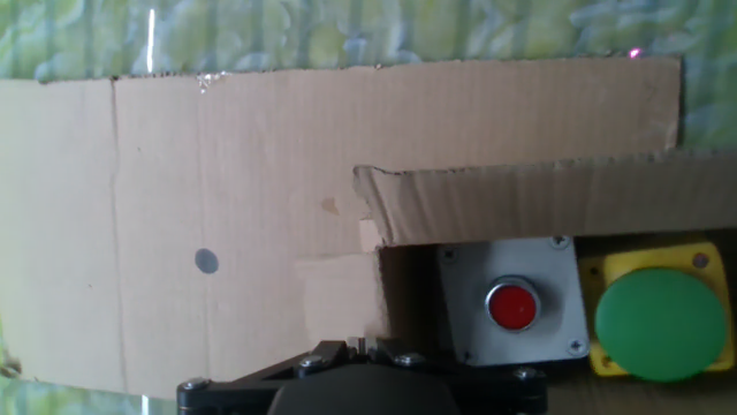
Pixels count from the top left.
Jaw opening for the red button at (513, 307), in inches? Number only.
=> 0.9
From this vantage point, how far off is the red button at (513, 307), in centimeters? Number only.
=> 26.5
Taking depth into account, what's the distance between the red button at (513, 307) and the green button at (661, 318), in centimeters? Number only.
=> 7.1
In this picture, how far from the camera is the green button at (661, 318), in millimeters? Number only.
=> 257
